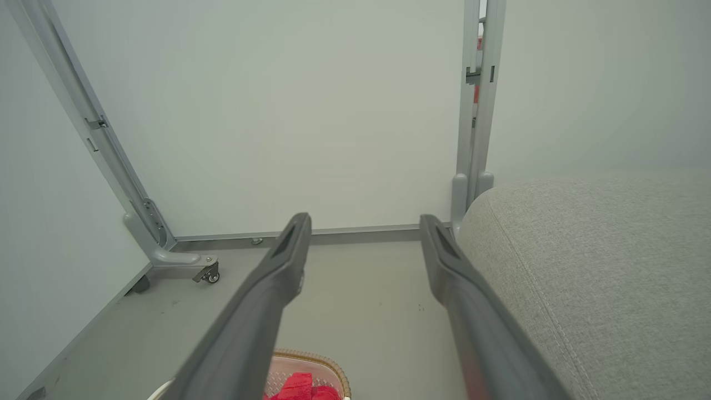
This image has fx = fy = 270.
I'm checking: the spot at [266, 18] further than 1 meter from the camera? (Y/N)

N

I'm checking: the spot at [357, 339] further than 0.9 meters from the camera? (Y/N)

N

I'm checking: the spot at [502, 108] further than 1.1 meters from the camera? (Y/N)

N

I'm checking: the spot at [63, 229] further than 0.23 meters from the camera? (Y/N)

Y

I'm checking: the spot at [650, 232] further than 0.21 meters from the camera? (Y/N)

Y

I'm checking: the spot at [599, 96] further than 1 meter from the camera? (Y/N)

N

